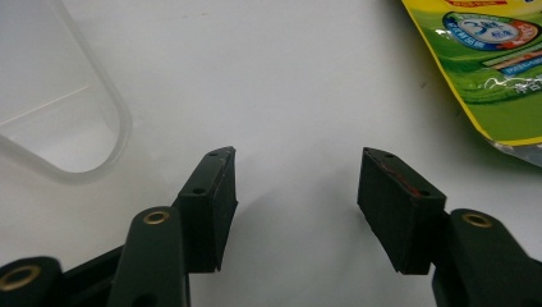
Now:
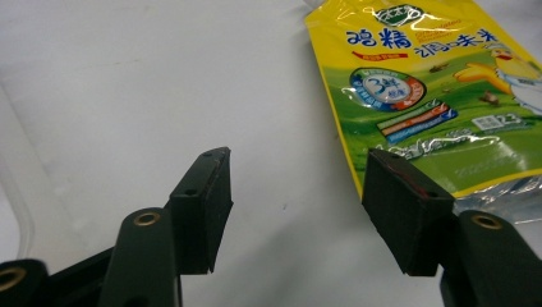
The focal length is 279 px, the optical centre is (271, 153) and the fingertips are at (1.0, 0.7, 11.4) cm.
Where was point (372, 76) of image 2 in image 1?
[467, 20]
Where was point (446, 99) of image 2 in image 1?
out of view
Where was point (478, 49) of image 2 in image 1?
out of view
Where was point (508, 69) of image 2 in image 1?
out of view
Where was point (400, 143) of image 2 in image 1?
[522, 74]
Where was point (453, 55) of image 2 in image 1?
out of view
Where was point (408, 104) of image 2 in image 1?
[518, 43]
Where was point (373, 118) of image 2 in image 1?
[476, 57]
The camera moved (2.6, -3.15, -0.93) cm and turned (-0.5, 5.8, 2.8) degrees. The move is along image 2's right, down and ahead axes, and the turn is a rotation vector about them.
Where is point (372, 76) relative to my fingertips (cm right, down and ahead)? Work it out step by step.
Match in image 1: (467, 20)
Lens distortion: small
Corrected for the turn = (467, 20) rotated by (0.5, -5.8, -2.8) degrees = (422, 17)
Disparity in y = 17 − 76 = -59 px
Pixels from centre = 17 − 153 = -136 px
Depth = (focal length × move down − pixels from centre × move ahead) / disparity = (279 × (-3.15) − (-136) × (-0.93)) / (-59) = (-878.85 − 126.48) / (-59) = -1005.33 / (-59) = 17.0 cm
Right of the camera = (x − centre x) × depth / focal length = (372 − 271) × 17.0 / 279 = 6.2 cm
Down from the camera = (y − centre y) × depth / focal length = (76 − 153) × 17.0 / 279 = -4.7 cm
Offset = (right, down, depth) − fingertips = (6.2, -4.7, 17.0) − (1.0, 0.7, 11.4) = (5.2, -5.4, 5.6) cm
Between the fingers? no
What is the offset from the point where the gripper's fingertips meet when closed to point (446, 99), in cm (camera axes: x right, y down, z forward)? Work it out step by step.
Match in image 1: out of view, so can't triangulate
Depth ≈ 14.3 cm
Right of the camera = (x − centre x) × depth / focal length = (446 − 271) × 14.3 / 279 = 9.0 cm
Down from the camera = (y − centre y) × depth / focal length = (99 − 153) × 14.3 / 279 = -2.8 cm
Offset = (right, down, depth) − fingertips = (9.0, -2.8, 14.3) − (1.0, 0.7, 11.4) = (8.0, -3.5, 2.9) cm
Between the fingers? no
